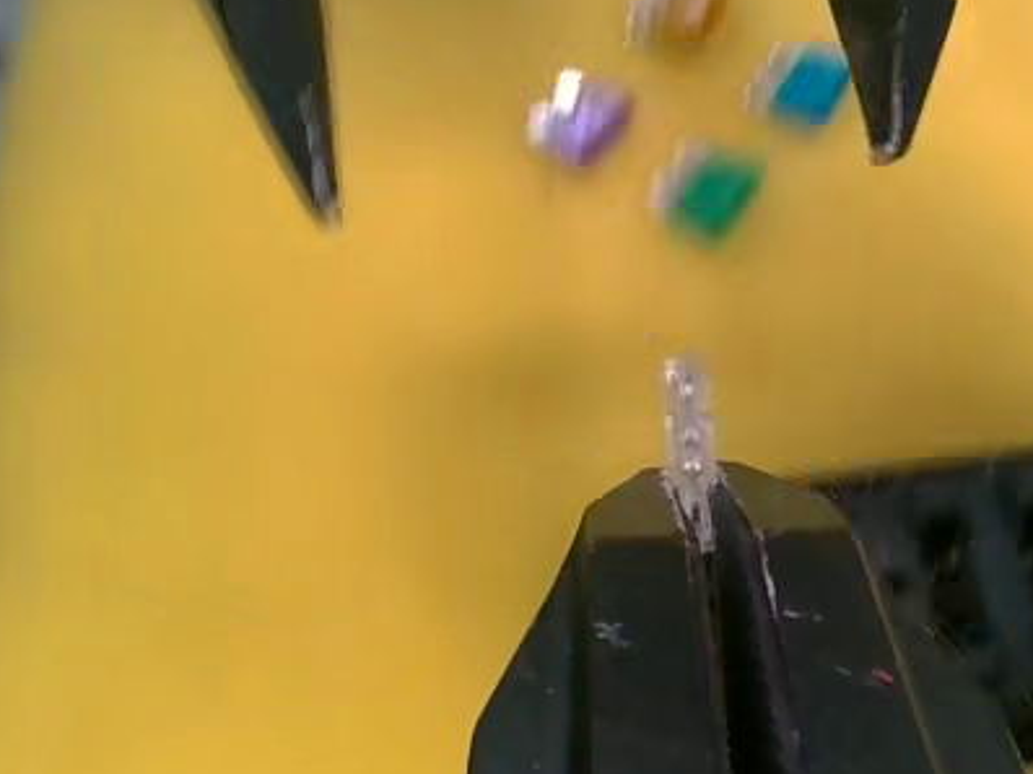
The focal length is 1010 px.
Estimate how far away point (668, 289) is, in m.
0.205
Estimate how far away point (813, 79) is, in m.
0.218
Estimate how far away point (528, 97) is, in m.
0.230
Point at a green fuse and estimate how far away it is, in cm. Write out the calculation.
Position in the image: (709, 183)
Edge pixels: (669, 169), (746, 207)
Size in pixels = sqrt((746 - 669)^2 + (207 - 169)^2) = 86 px
True size: about 1.9 cm
Distance from the camera = focal length * true size / size in pixels = 1010 * 1.9 / 86 = 22.3 cm
